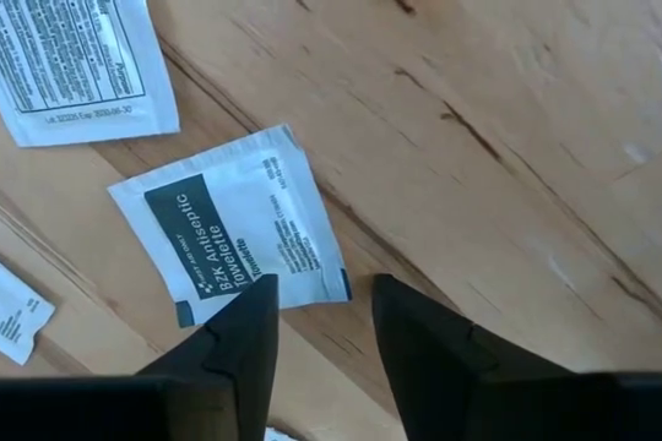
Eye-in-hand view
Prompt: If a vertical line swept across the image from right to left, which would it hit last: the white antiseptic packet at (69, 53) or the square antiseptic towelette packet at (224, 210)?
Response: the white antiseptic packet

Prompt: If a bug swapped left and right in a detector, which object would it wrongly call the right one, the white antiseptic packet at (69, 53) or the square antiseptic towelette packet at (224, 210)?
Response: the white antiseptic packet

Prompt: If you index the photo as a matrix with rows counted from the top, does the white antiseptic packet at (69, 53) sit in an earlier row than the square antiseptic towelette packet at (224, 210)?
Response: yes

